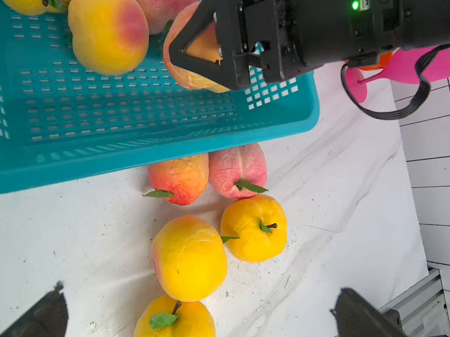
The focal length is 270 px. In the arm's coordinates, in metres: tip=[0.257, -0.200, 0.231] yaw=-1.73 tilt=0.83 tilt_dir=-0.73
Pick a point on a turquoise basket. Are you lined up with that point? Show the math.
Turquoise basket: at (26, 121)
Going straight down, the gripper lands at: (86, 239)
Error right in the picture ≈ -0.064 m
Error up in the picture ≈ 0.107 m
Picture right, in the arm's axes = (cos(yaw), sin(yaw)) = (cos(-1.73), sin(-1.73)) = (-0.159, -0.987)
Picture up, in the arm's axes = (-sin(yaw), cos(yaw)) = (0.987, -0.159)
Move = error right × picture right + error up × picture up = -0.064 × (-0.159, -0.987) + 0.107 × (0.987, -0.159) = (0.116, 0.046) m
Goal = tip + move = (0.257, -0.200) + (0.116, 0.046) = (0.373, -0.154) m
Distance to move = √(0.116² + 0.046²) = 0.125 m
Lined up (within 0.02 m)? 0.125 ≥ 0.02, so no
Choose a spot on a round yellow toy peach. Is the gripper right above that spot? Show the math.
Round yellow toy peach: at (106, 18)
Going straight down, the gripper lands at: (86, 239)
Error right in the picture ≈ -0.010 m, after correcting for the viewing angle (in raw pixels, the point is right of the landing spot)
Error up in the picture ≈ 0.187 m
Picture right, in the arm's axes = (cos(yaw), sin(yaw)) = (cos(-1.73), sin(-1.73)) = (-0.159, -0.987)
Picture up, in the arm's axes = (-sin(yaw), cos(yaw)) = (0.987, -0.159)
Move = error right × picture right + error up × picture up = -0.010 × (-0.159, -0.987) + 0.187 × (0.987, -0.159) = (0.186, -0.020) m
Goal = tip + move = (0.257, -0.200) + (0.186, -0.020) = (0.443, -0.220) m
Distance to move = √(0.186² + (-0.020)²) = 0.187 m
Lined up (within 0.02 m)? 0.187 ≥ 0.02, so no
